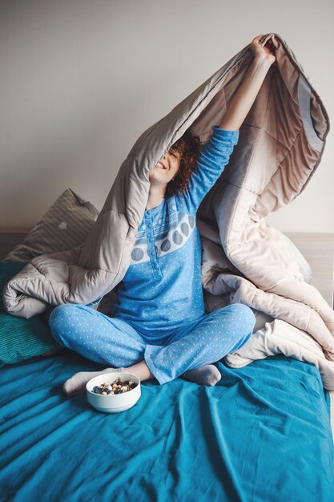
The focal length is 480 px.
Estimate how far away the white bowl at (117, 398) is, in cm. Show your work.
Endpoints: (85, 392), (141, 392)
Actual size ≈ 13.2 cm
Size in pixels = 141 - 85 = 56 px
Depth = focal length × actual size / size in pixels = 480 × 13.2 / 56 = 113.1 cm
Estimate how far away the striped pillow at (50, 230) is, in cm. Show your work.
Endpoints: (70, 189), (4, 260)
Actual size ≈ 37.6 cm
Size in pixels = √((70 - 4)² + (260 - 189)²) = 97 px
Depth = focal length × actual size / size in pixels = 480 × 37.6 / 97 = 186.1 cm
